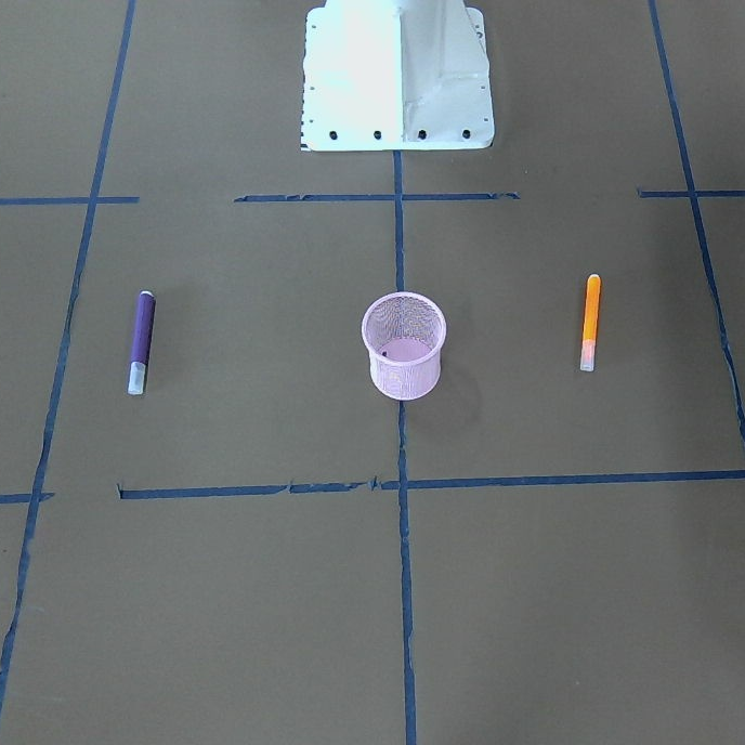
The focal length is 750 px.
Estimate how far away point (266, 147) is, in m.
1.02
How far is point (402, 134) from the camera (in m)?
1.01
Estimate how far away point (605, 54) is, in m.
1.12
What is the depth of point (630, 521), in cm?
83.0
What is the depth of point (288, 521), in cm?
81.3
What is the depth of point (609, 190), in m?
1.02
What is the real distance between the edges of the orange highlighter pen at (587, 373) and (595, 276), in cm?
13.2
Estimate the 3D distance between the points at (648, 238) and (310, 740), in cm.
71.9
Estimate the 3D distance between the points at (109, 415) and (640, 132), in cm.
79.6
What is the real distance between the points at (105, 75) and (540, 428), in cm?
80.0
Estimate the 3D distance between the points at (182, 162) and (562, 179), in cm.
51.4
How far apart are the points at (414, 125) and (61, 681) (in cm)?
78.8
